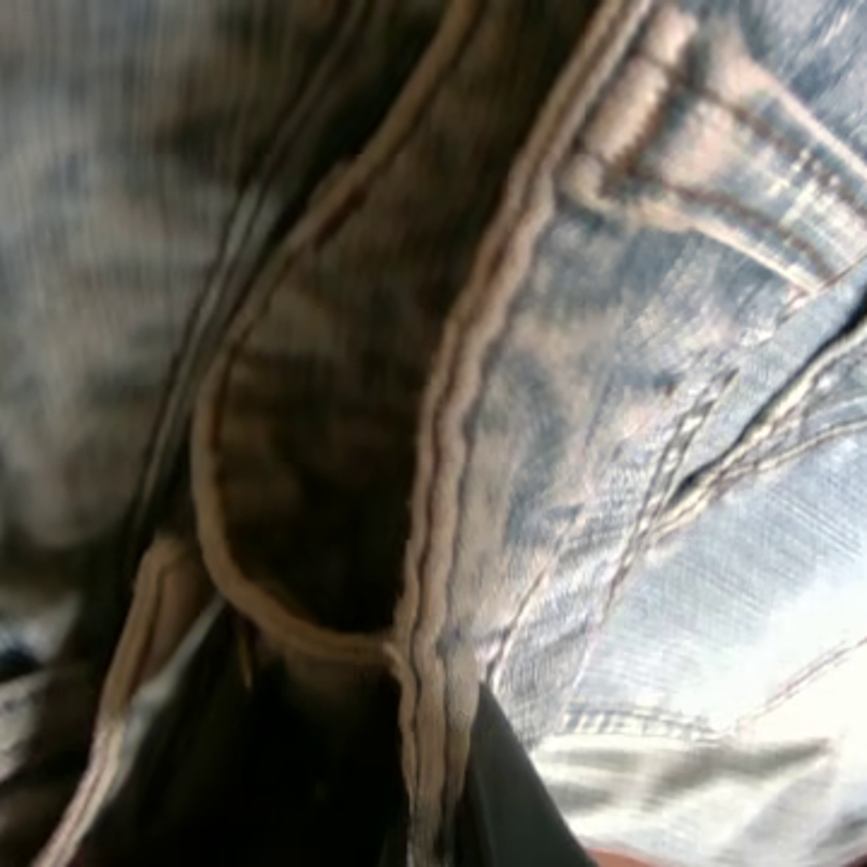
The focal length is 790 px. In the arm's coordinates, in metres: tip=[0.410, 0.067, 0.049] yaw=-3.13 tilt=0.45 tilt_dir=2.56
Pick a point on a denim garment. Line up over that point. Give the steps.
Denim garment: at (97, 140)
Where the gripper would land: (307, 430)
Error right in the image ≈ -0.021 m
Error up in the image ≈ 0.053 m
Image right, in the arm's axes = (cos(yaw), sin(yaw)) = (cos(-3.13), sin(-3.13)) = (-1.000, -0.012)
Image up, in the arm's axes = (-sin(yaw), cos(yaw)) = (0.012, -1.000)
Move = error right × image right + error up × image up = -0.021 × (-1.000, -0.012) + 0.053 × (0.012, -1.000) = (0.022, -0.053) m
Target = tip + move = (0.410, 0.067) + (0.022, -0.053) = (0.432, 0.014) m
Distance to move = √(0.022² + (-0.053)²) = 0.057 m
Lined up to begin with (within 0.02 m)? 0.057 ≥ 0.02, so no
